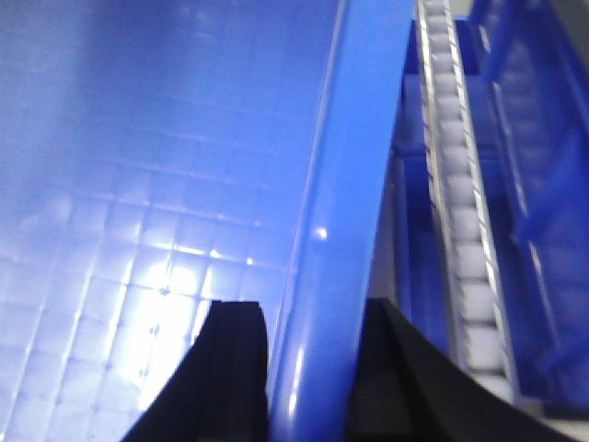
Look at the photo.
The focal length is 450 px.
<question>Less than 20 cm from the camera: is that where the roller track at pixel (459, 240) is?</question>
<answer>No.</answer>
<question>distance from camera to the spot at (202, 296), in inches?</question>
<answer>Depth: 10.0 in.</answer>
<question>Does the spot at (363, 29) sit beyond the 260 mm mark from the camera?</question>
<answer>No.</answer>
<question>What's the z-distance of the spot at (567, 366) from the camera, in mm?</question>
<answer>Estimated at 367 mm.</answer>
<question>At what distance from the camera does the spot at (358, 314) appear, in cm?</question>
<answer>Looks like 9.9 cm.</answer>
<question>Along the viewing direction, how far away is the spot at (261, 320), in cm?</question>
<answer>Approximately 10.3 cm.</answer>
